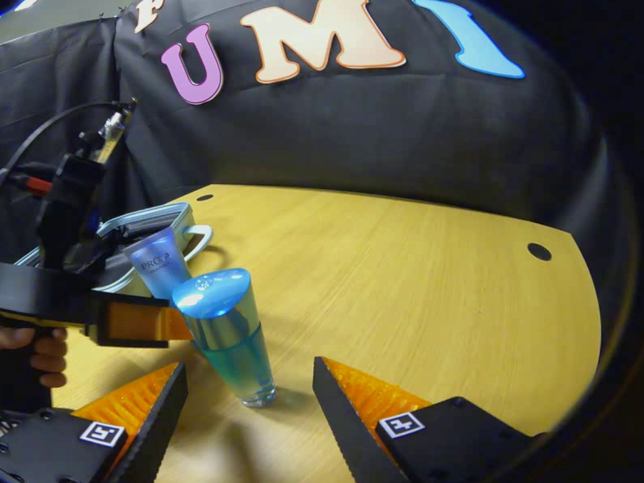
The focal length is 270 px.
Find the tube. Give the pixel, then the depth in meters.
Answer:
(157, 262), 0.177 meters

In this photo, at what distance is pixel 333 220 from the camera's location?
0.523 metres

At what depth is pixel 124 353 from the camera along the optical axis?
22.8 centimetres

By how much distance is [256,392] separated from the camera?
0.169m

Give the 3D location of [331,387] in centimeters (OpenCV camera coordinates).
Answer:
(1.1, 8.8, 12.1)

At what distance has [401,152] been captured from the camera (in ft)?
1.788

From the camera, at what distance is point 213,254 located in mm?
438

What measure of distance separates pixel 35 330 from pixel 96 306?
0.243 feet

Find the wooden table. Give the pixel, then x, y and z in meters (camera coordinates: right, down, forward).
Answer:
(415, 304), at (0.119, 0.083, 0.298)

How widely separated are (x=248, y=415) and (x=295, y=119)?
2.202ft

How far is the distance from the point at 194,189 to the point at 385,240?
813mm

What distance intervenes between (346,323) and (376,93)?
20.56 inches

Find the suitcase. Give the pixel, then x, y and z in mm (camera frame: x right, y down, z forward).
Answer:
[132,228], at (-411, -41, 464)

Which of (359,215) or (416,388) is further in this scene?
(359,215)

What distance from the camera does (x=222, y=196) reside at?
74.5cm

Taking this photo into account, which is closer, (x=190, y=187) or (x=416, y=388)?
(x=416, y=388)

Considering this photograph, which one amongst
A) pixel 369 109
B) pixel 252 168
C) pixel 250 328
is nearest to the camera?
pixel 250 328

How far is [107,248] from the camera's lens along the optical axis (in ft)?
1.372

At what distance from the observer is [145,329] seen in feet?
0.519

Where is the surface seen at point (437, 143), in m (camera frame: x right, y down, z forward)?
(0.269, -0.238, 0.494)
